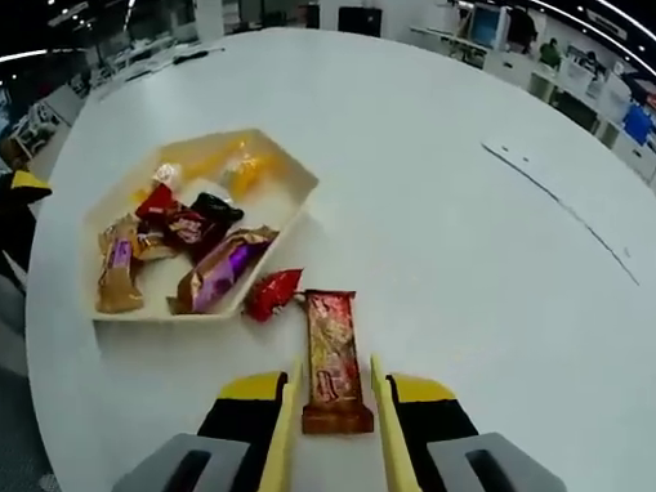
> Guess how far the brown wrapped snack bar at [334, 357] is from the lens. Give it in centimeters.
The depth is 14.2 centimeters.
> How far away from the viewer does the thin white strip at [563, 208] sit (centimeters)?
Depth: 23.7 centimeters.
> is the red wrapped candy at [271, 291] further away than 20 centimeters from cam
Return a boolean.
False
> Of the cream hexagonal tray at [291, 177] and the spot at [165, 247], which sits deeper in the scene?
Looks like the cream hexagonal tray at [291, 177].
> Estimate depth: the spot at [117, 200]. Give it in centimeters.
Its depth is about 20.8 centimeters.
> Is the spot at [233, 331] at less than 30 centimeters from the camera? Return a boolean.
True
